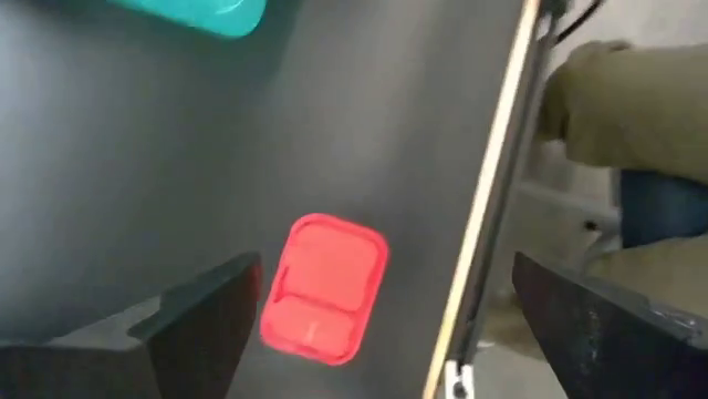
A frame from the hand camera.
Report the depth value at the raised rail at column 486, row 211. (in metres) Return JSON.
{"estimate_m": 0.260}

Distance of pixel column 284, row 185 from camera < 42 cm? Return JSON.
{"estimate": true}

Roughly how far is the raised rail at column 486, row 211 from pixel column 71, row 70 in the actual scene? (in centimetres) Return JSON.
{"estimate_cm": 31.2}

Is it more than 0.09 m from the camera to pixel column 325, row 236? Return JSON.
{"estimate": true}

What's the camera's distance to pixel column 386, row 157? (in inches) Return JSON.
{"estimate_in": 10.2}

